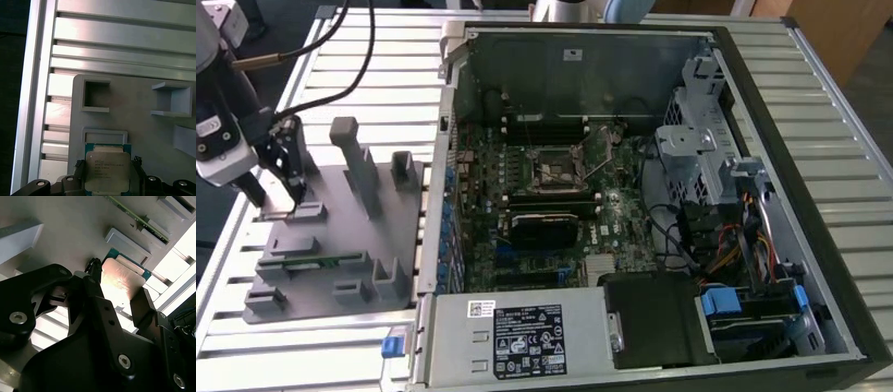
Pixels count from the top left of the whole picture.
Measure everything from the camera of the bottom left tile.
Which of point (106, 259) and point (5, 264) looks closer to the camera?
point (106, 259)

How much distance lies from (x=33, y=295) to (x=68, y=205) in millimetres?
132

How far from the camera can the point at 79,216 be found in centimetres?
18.1

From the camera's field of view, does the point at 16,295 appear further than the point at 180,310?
No

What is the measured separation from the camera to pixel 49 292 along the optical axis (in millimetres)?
106

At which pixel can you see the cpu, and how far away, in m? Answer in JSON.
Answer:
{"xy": [118, 283], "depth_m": 0.150}

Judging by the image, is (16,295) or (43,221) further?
(43,221)

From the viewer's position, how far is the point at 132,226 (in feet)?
0.593

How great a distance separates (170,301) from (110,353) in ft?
0.657

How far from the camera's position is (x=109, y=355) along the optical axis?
0.213 feet

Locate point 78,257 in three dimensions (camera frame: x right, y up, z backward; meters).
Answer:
(-0.024, 0.046, -0.206)

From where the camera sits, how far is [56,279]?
0.102 metres

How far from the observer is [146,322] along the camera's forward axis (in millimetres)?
129

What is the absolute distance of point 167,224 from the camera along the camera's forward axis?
175mm

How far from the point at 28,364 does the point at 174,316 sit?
4.446 feet

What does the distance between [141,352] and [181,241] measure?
0.164 metres

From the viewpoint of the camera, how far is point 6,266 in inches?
8.70

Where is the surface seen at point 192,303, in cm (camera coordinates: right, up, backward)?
(72.3, -7.3, -118.4)
